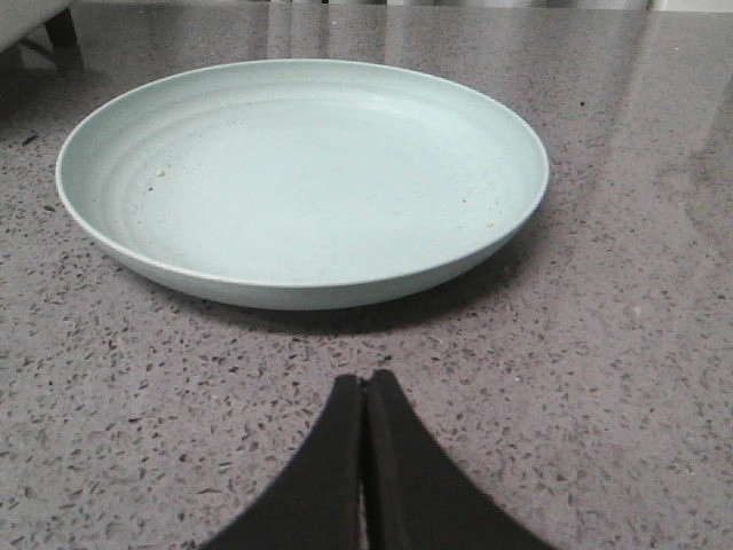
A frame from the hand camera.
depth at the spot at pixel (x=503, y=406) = 0.170 m.
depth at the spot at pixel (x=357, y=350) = 0.187 m.
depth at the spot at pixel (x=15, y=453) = 0.152 m.
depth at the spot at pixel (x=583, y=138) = 0.320 m.
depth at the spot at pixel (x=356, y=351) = 0.186 m.
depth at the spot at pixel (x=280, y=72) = 0.321 m.
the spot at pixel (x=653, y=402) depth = 0.173 m.
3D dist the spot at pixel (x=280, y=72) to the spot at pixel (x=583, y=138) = 0.177 m.
